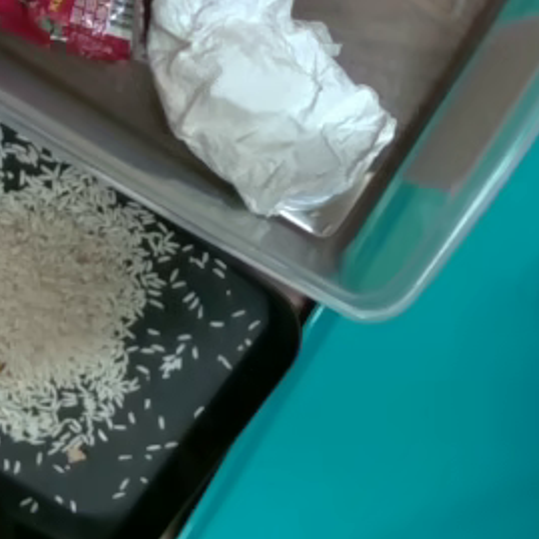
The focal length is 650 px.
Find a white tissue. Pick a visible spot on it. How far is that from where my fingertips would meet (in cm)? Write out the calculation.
Where the fingertips would meet: pixel (318, 524), depth ≈ 9.5 cm
White tissue: pixel (289, 129), depth ≈ 25.8 cm
Ahead = object depth - fingertip depth = 25.8 - 9.5 = 16.3 cm
Right of the fingertips ≈ -1.3 cm
Down from the fingertips ≈ -9.9 cm
Straight-line distance = √(ahead² + right² + down²) = √(16.3² + (-1.3)² + (-9.9)²) = 19.1 cm
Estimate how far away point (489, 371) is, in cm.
34.8
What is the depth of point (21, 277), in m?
0.295
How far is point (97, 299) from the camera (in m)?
0.304
